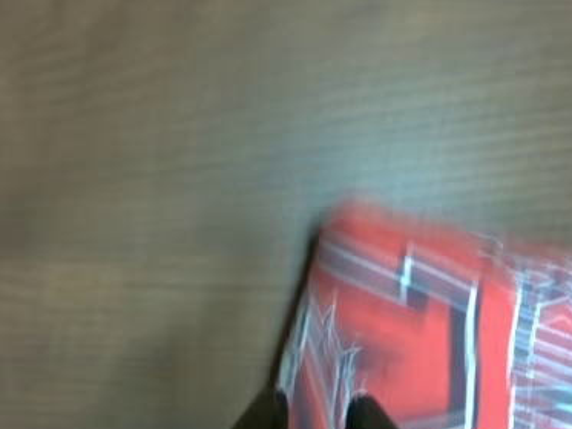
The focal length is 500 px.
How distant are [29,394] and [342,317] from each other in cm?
13.8

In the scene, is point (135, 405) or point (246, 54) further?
point (246, 54)

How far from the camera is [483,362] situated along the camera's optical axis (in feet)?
0.68

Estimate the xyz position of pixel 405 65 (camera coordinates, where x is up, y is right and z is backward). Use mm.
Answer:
(71, 57, -237)

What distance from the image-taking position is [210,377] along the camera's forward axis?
21.7 centimetres

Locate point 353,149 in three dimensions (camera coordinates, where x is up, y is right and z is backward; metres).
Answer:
(0.030, 0.032, -0.231)

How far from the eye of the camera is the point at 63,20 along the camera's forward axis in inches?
9.40

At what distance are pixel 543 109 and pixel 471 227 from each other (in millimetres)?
69

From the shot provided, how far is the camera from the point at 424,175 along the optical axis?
0.23 meters

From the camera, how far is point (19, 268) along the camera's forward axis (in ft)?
0.73

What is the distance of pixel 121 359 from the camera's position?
0.22 m

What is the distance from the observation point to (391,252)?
0.22m

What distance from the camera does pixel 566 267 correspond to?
22.2 centimetres

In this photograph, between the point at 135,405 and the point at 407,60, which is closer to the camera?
the point at 135,405

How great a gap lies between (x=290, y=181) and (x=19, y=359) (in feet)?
0.46

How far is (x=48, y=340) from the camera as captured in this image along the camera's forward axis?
0.22 metres

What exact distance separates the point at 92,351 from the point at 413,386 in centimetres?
13.9

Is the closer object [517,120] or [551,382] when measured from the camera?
[551,382]

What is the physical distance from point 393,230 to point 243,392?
0.10 metres

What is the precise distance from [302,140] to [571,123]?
0.427 ft

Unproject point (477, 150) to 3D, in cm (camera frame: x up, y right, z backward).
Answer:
(3.0, 9.1, -23.1)
